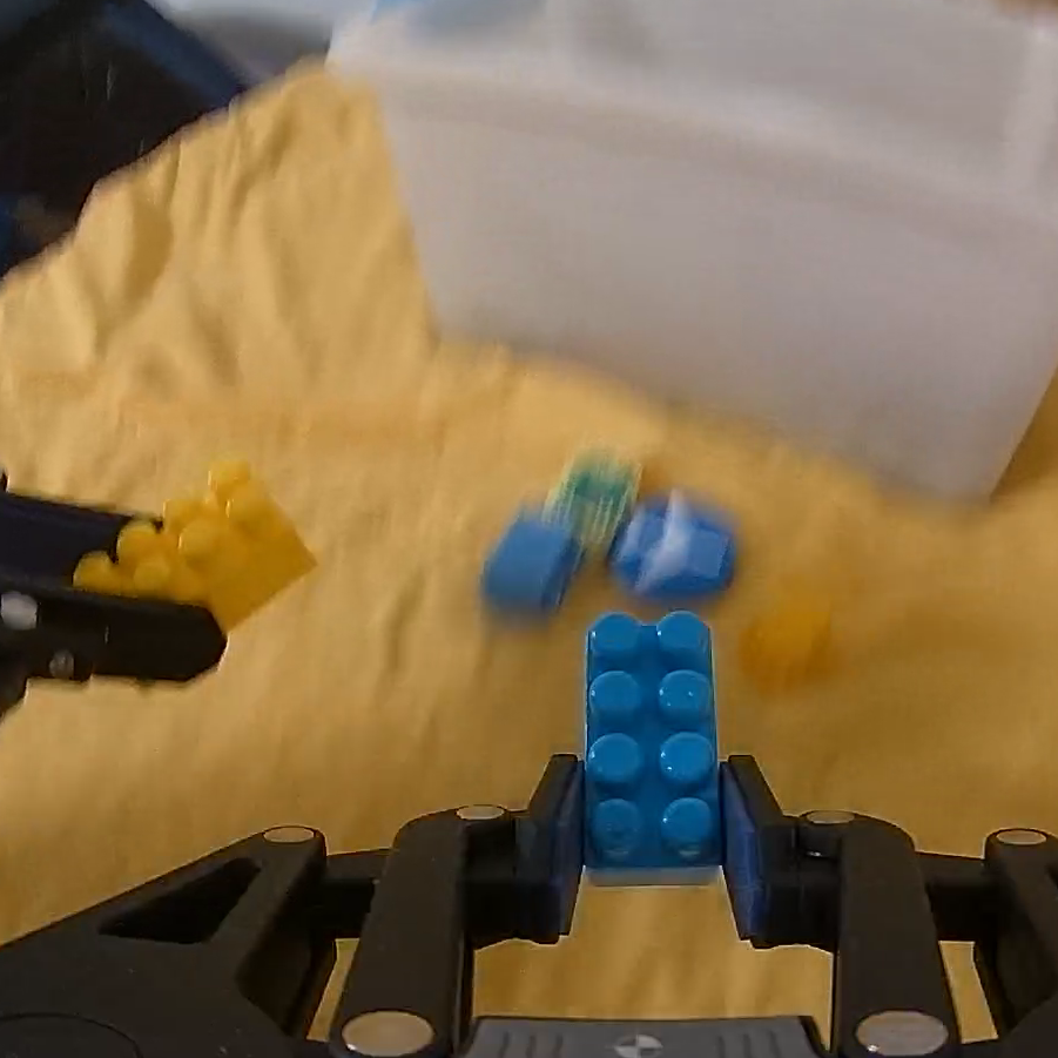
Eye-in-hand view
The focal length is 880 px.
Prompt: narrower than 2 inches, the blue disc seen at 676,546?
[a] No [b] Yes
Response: b

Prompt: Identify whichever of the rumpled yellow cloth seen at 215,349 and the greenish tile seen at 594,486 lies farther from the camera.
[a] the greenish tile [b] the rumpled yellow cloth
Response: b

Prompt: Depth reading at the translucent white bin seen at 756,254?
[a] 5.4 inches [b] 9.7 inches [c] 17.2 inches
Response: b

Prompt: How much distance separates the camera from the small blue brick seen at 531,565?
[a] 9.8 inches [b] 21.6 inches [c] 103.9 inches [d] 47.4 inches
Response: a

